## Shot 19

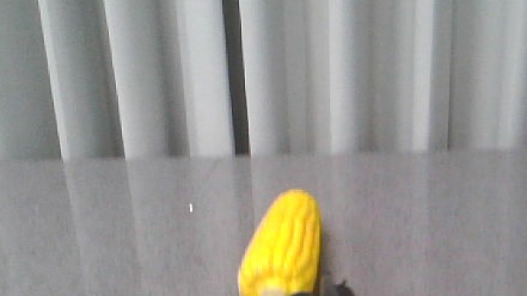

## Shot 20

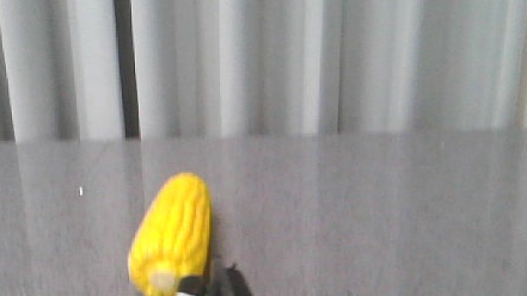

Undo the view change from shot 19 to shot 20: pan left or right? left
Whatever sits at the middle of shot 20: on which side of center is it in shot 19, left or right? right
